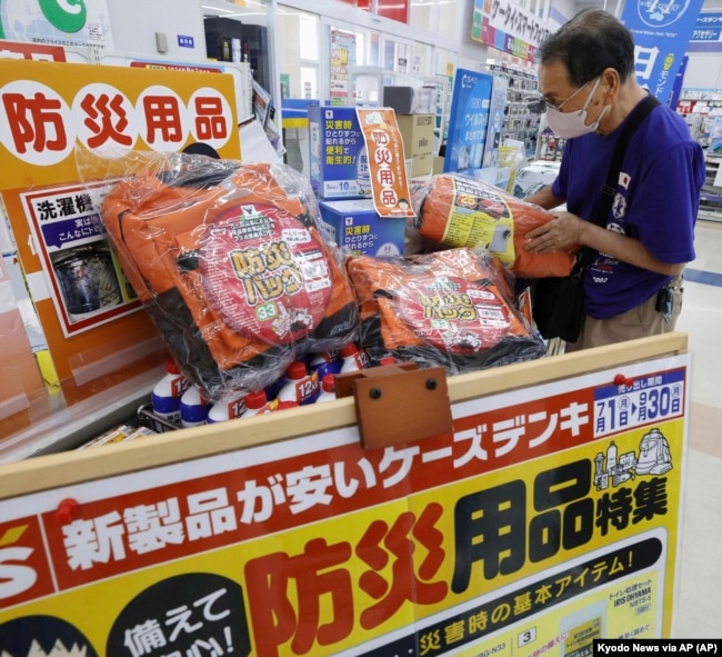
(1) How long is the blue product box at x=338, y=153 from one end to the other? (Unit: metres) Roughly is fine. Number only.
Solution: 0.2
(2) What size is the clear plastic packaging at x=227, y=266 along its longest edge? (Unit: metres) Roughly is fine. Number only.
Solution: 0.5
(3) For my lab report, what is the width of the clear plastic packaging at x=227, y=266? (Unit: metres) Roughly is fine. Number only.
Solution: 0.3
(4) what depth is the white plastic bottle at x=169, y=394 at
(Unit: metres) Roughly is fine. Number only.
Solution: 1.1
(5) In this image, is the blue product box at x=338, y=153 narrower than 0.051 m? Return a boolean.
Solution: false
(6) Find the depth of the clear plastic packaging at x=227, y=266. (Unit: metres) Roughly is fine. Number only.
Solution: 1.0
